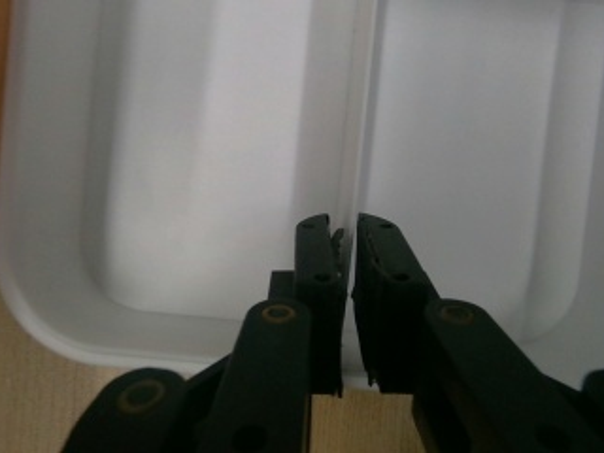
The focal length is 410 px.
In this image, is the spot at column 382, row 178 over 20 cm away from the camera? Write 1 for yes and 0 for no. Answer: 0
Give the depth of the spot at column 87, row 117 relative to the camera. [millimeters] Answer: 114 mm.
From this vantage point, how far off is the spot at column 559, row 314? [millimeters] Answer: 125 mm.
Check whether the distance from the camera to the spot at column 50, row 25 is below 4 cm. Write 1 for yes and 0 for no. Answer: 0
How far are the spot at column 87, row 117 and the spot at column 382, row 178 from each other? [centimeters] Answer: 8.5 cm.
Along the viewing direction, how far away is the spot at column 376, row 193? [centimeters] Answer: 12.1 cm.
